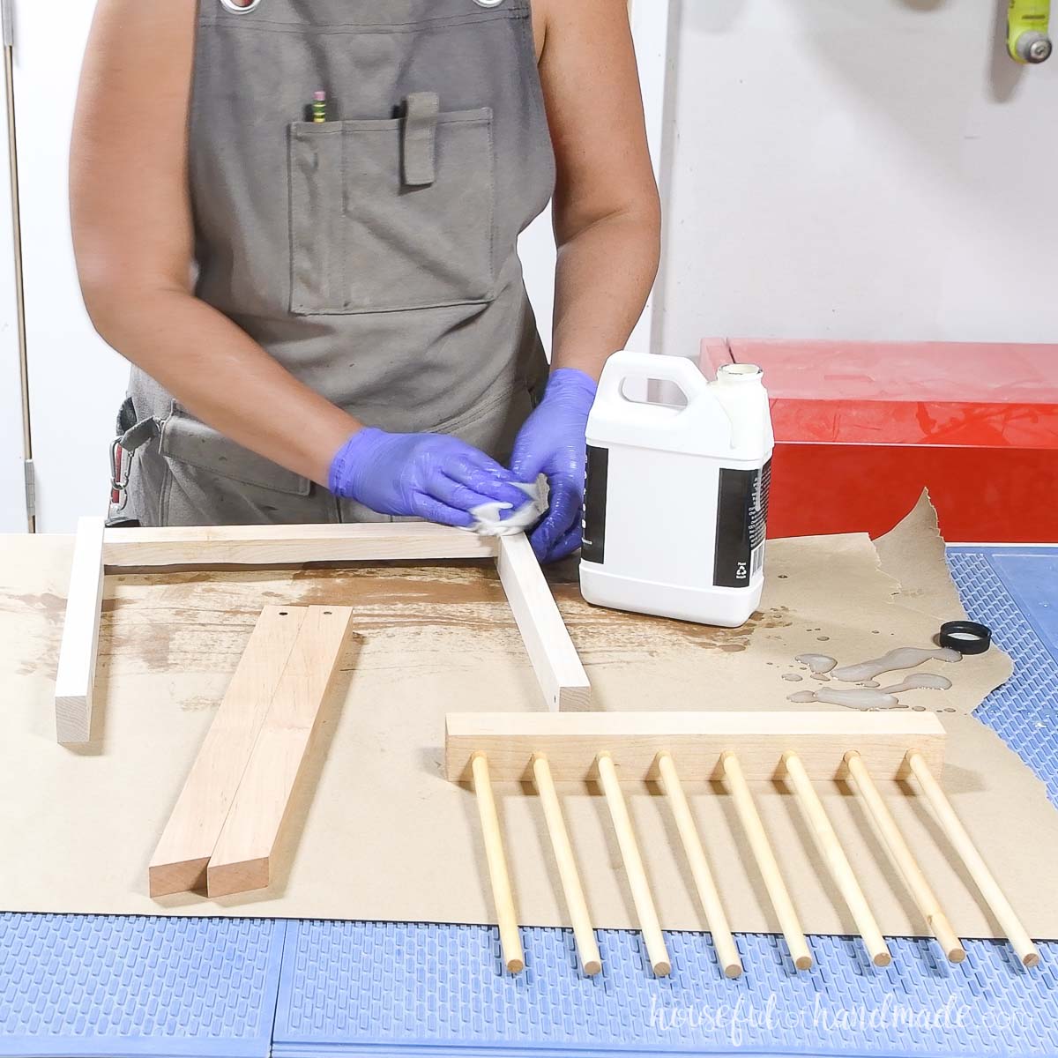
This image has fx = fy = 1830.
the light wood slat seen at x=223, y=755 depth from viewpoint: 138 cm
the white cloth rag z-depth: 175 cm
Euclidean distance the wooden dowel rod seen at x=699, y=868 to the white cloth rag seen at x=517, y=515: 56 cm
which farther the wooden dowel rod seen at x=699, y=868 vs the white plastic jug: the white plastic jug
the surface at x=409, y=613 distance to camera: 167 cm
depth margin the purple nitrile glove seen at x=420, y=477 over the surface at x=1017, y=859: 44 cm
